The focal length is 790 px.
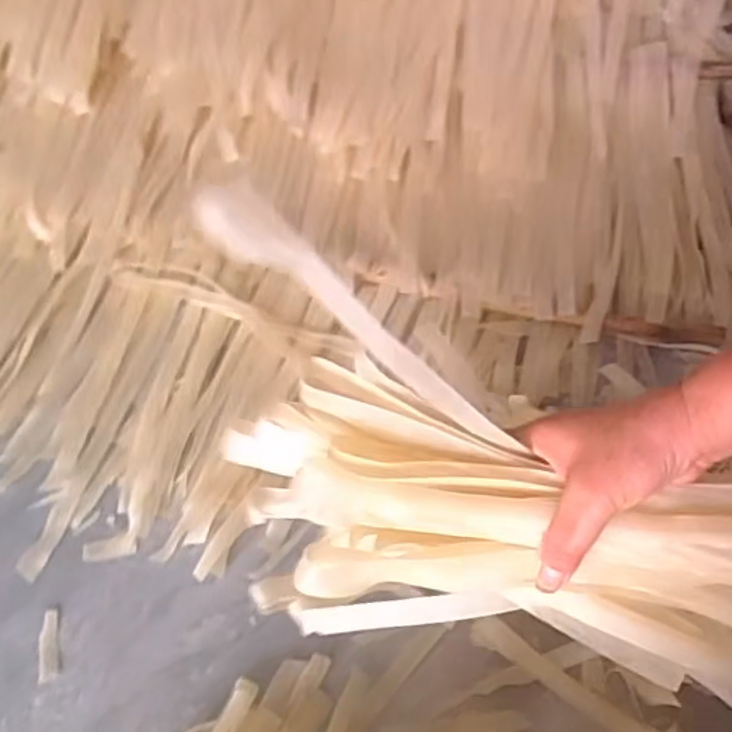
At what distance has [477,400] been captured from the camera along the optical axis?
70.6 centimetres

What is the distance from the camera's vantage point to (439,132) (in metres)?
0.86

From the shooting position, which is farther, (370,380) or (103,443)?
(103,443)

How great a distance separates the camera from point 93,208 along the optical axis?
0.88 metres

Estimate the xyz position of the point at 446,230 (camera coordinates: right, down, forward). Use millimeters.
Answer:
(85, -130, 809)

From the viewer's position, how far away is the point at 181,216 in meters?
0.84

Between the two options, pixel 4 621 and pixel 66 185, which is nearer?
pixel 4 621

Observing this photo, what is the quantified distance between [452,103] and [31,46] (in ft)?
1.41

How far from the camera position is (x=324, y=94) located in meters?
0.88

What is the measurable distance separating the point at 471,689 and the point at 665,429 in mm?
304

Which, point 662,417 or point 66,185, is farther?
point 66,185

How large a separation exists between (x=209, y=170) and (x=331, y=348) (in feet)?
0.85

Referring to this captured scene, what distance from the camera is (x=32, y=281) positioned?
2.767ft

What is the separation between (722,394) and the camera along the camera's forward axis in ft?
1.16

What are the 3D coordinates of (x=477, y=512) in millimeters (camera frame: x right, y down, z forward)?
(57, 74, 387)

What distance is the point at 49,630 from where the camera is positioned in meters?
0.63

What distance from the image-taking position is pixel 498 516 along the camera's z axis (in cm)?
39.0

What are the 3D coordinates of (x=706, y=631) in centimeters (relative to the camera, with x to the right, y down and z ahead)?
(19.2, 14.9, 40.8)

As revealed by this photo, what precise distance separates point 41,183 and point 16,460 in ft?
1.09

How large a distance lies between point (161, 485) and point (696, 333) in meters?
0.50

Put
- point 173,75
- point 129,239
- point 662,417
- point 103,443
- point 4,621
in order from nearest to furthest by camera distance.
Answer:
1. point 662,417
2. point 4,621
3. point 103,443
4. point 129,239
5. point 173,75

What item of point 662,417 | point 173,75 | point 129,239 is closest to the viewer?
point 662,417

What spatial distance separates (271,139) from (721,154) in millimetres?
474
